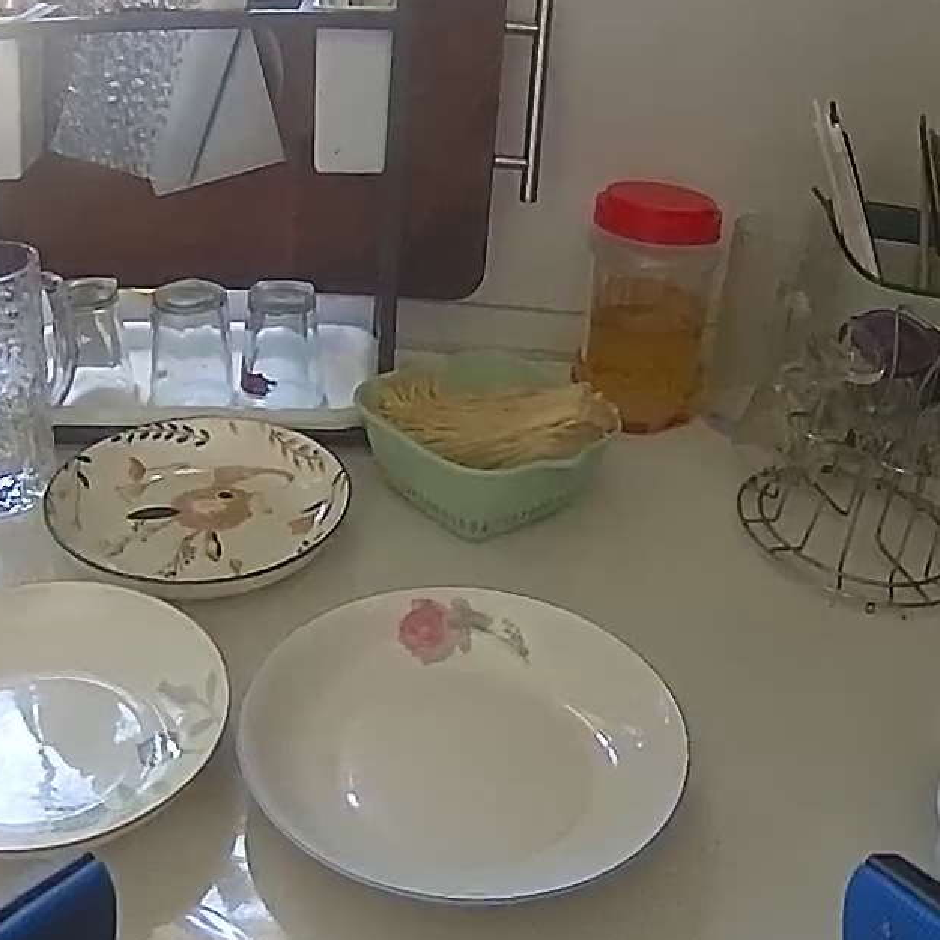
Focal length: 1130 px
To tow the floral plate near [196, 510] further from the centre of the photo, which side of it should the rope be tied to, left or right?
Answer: left
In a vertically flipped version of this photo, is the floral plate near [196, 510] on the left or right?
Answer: left
